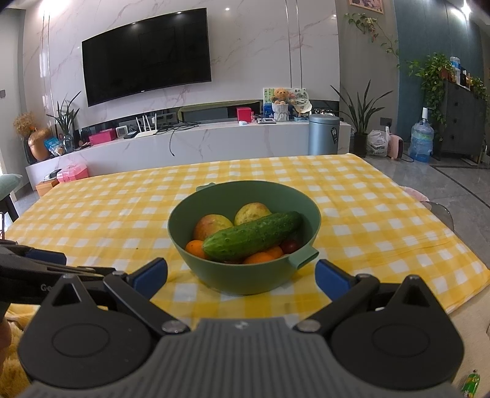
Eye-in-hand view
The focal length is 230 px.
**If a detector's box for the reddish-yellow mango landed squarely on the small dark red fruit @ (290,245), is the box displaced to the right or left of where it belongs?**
right

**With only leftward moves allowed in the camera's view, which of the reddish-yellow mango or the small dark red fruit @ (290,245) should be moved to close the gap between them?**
the small dark red fruit

